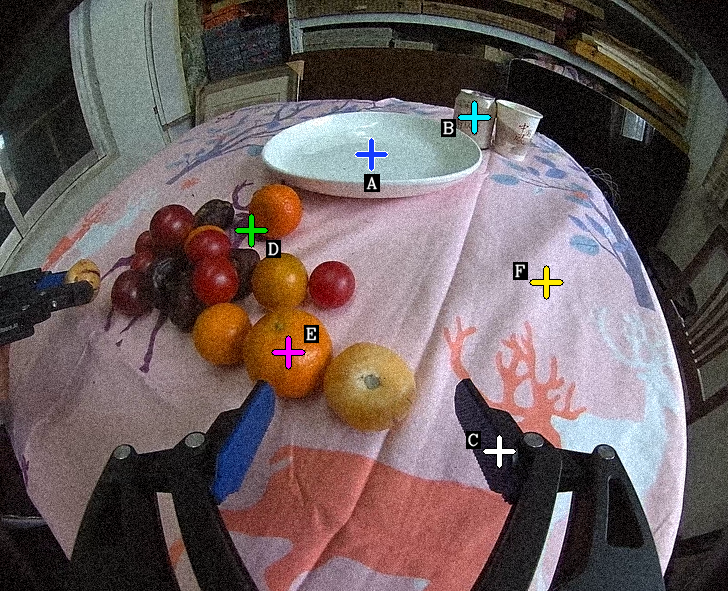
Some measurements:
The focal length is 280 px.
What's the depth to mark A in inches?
12.4 in, roughly.

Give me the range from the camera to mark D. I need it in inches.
It's 9.2 in away.

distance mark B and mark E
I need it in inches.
That's roughly 15.7 in.

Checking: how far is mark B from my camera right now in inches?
12.2 in from the camera.

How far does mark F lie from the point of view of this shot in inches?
Roughly 7.3 in from the viewpoint.

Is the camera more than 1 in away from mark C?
Yes

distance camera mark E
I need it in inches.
4.9 in.

